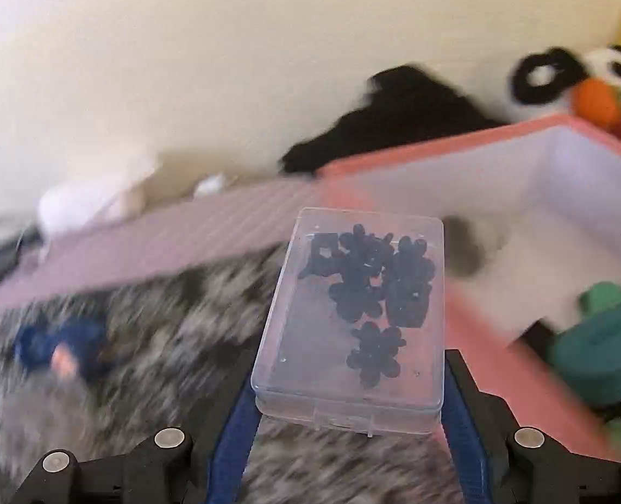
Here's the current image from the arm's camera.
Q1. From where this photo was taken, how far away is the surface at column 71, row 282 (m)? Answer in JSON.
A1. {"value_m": 0.404}

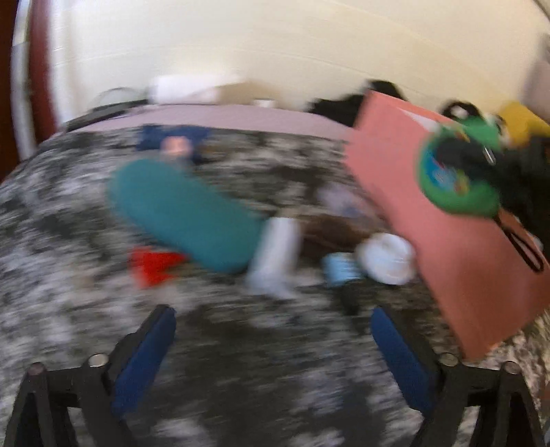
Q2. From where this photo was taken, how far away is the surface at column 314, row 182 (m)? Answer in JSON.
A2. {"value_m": 0.312}

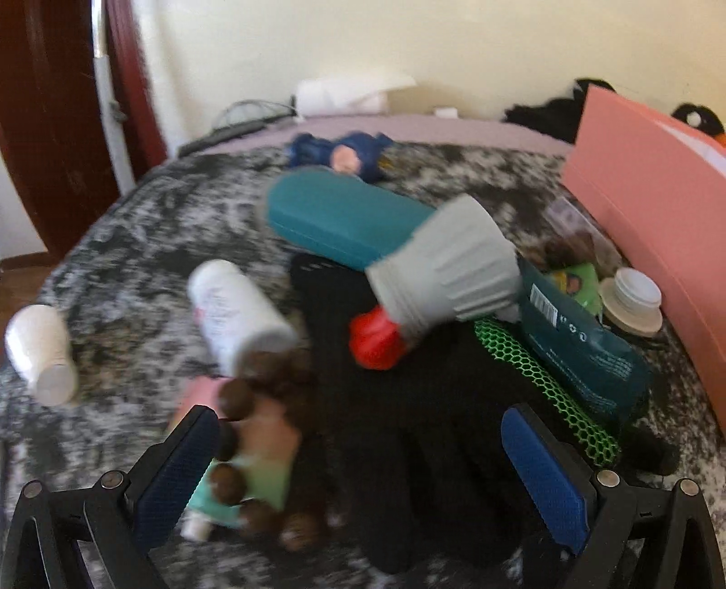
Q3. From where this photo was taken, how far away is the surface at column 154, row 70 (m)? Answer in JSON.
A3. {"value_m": 0.465}

